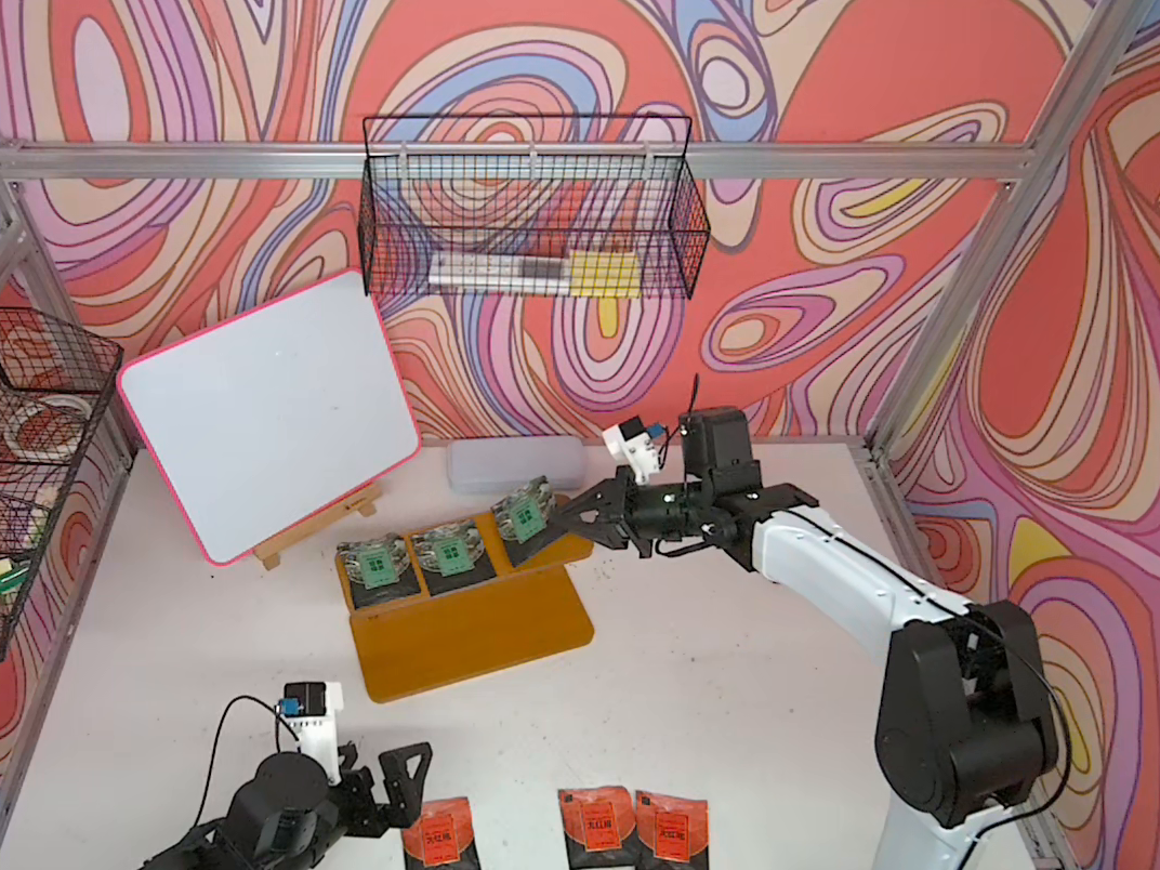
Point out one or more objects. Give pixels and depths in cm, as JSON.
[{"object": "wooden whiteboard easel stand", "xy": [363, 502], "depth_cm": 110.0}, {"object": "yellow sticky notes block", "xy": [619, 269], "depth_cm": 92.9}, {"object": "tape roll in basket", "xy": [77, 406], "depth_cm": 89.2}]
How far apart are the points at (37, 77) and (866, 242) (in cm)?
99.5
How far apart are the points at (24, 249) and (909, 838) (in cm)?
109.3
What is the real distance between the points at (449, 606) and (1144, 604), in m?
0.693
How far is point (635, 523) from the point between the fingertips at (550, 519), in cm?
10.6
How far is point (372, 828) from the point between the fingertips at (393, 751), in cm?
10.9
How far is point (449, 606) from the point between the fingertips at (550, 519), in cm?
14.8
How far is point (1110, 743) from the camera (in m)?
0.826
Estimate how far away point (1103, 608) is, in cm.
82.9
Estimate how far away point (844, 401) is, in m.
1.219
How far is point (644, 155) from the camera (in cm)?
88.8
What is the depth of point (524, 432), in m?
1.249
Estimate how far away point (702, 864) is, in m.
0.834
